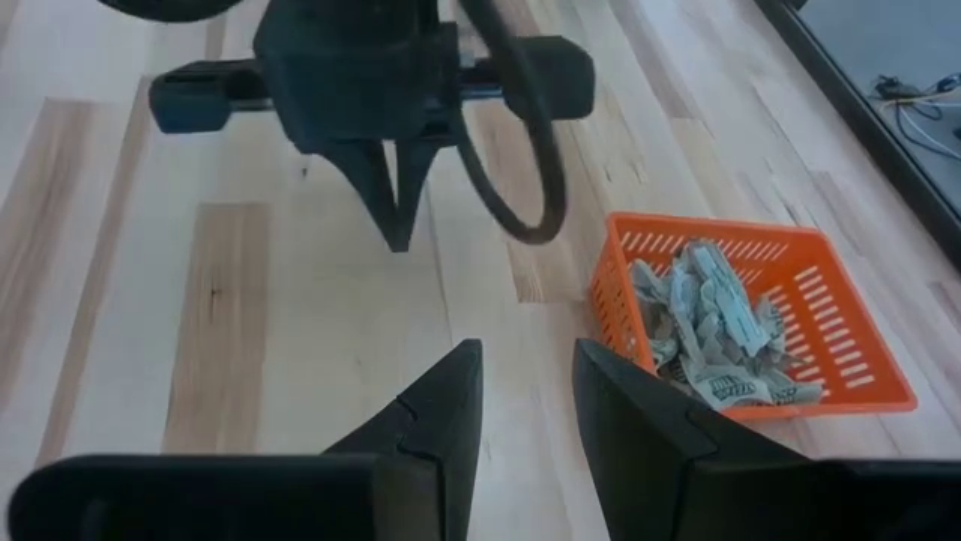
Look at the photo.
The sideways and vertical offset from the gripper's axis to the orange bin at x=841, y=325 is 200 mm right and 72 mm down.
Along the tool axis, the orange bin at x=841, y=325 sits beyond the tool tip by 160 mm.
